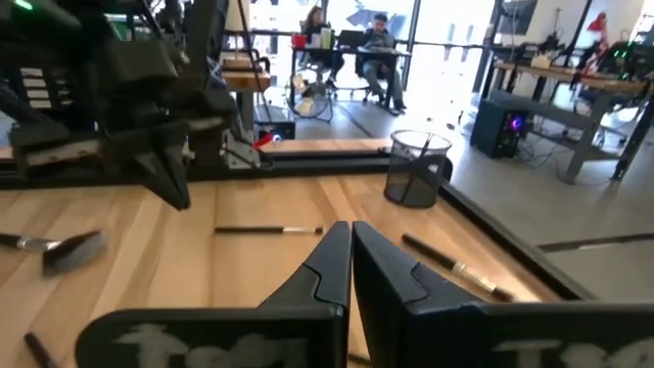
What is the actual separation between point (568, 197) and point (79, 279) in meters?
3.00

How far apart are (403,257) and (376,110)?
432.3cm

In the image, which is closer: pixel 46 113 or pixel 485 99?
pixel 46 113

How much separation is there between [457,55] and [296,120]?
8.165 ft

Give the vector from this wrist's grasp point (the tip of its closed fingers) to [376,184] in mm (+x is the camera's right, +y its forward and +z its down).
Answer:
(76, 450, -12)

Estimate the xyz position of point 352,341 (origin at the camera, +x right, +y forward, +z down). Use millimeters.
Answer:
(23, 280, 136)

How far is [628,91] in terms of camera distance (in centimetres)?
243.7

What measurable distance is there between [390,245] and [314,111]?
3.74 meters

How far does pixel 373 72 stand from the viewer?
13.821 feet

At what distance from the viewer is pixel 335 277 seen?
0.07 meters

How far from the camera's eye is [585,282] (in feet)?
5.31

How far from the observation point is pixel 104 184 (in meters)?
0.48

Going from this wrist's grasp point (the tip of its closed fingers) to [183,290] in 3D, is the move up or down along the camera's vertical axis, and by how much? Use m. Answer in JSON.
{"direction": "down", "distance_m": 0.087}

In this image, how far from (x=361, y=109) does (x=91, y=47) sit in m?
4.10

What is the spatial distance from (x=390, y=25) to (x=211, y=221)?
4520 millimetres

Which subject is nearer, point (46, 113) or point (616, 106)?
point (46, 113)

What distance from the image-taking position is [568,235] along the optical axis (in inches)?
78.58

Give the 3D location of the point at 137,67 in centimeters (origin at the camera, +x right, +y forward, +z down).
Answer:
(-14.8, 26.1, -8.9)

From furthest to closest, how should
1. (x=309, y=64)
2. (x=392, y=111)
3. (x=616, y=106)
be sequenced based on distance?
(x=392, y=111) → (x=309, y=64) → (x=616, y=106)

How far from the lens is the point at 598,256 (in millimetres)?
1830

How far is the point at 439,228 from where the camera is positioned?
17.74 inches

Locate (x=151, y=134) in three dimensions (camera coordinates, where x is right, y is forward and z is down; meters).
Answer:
(-0.153, 0.292, -0.040)

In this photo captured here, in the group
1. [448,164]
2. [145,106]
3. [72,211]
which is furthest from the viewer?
[448,164]

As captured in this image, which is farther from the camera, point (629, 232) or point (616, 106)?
point (616, 106)

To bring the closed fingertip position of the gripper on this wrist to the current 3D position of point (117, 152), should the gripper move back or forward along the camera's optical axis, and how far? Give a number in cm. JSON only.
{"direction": "forward", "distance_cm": 16.6}

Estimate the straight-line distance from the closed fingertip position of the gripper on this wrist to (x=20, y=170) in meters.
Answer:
0.26

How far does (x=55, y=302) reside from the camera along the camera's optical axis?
293mm
